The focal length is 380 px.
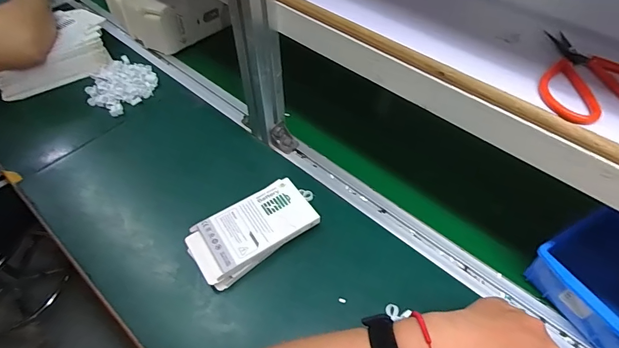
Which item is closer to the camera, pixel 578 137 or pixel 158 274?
pixel 578 137

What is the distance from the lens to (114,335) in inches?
42.21

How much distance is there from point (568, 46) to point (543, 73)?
5.1 cm

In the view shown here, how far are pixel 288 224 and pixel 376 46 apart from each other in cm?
23.0

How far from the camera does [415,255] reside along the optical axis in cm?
47.6

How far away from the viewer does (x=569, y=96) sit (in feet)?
1.04

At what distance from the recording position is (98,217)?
0.49 m

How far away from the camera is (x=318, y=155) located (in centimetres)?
59.0

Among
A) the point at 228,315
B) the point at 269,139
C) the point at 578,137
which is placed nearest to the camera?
the point at 578,137

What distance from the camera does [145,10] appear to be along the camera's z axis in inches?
25.63

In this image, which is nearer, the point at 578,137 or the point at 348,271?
the point at 578,137

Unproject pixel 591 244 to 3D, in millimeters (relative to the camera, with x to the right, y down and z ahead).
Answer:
(368, 92, 501)

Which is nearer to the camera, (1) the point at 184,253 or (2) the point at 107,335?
(1) the point at 184,253

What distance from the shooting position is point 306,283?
45.0 centimetres

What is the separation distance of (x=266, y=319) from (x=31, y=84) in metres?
0.56

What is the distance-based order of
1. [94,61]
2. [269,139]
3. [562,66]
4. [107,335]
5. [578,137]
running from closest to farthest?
[578,137]
[562,66]
[269,139]
[94,61]
[107,335]

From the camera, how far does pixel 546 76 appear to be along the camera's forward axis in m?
0.33

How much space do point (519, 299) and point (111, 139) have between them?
0.60 m

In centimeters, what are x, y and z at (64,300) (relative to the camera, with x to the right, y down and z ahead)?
(-63.4, 32.8, 99.2)

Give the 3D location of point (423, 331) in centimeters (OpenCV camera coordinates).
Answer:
(9.0, 12.5, 30.3)

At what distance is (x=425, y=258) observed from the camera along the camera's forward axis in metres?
0.47

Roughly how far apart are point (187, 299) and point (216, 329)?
5.3 centimetres

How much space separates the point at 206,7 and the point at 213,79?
13.7 cm
